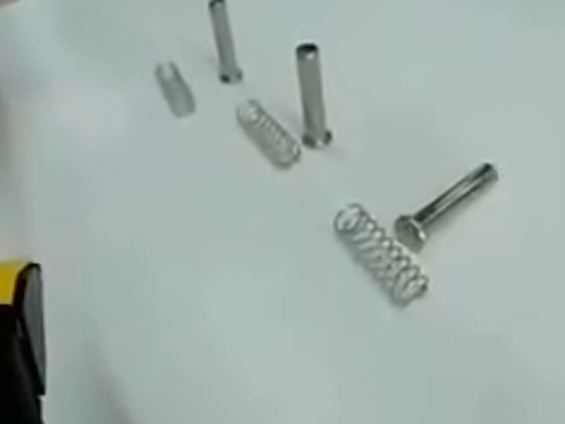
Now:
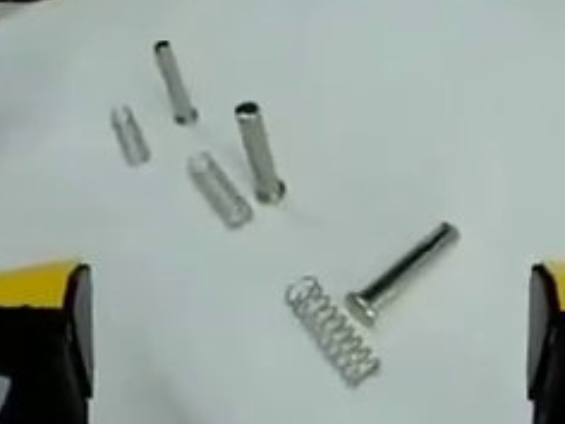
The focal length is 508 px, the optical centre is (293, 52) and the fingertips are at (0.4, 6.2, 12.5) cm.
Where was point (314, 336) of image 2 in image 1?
[362, 260]
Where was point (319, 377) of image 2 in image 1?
[367, 296]
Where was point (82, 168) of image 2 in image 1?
[126, 118]
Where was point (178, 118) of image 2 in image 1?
[223, 77]
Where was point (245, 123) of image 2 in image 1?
[303, 62]
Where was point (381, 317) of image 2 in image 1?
[431, 240]
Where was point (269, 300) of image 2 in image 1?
[316, 230]
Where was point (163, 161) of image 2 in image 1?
[209, 113]
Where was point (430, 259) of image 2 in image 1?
[473, 193]
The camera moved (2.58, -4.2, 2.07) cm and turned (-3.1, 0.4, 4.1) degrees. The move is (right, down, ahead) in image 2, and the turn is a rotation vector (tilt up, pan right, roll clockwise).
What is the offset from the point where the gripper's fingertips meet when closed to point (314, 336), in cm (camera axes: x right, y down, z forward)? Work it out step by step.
Same point in image 1: (362, 260)
Lens distortion: too large to triangulate
Depth ≈ 18.4 cm
Right of the camera ≈ 0.9 cm
Down from the camera ≈ 11.6 cm
From the fingertips = (right, down, depth) - fingertips = (0.9, 11.6, 18.4) - (0.4, 6.2, 12.5) = (0.5, 5.4, 5.9) cm
Between the fingers? no
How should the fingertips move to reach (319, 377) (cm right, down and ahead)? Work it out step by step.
Same point in image 1: (367, 296)
Lens distortion: too large to triangulate
Depth ≈ 16.8 cm
Right of the camera ≈ 1.0 cm
Down from the camera ≈ 12.6 cm
From the fingertips = (right, down, depth) - fingertips = (1.0, 12.6, 16.8) - (0.4, 6.2, 12.5) = (0.6, 6.4, 4.3) cm
Between the fingers? no
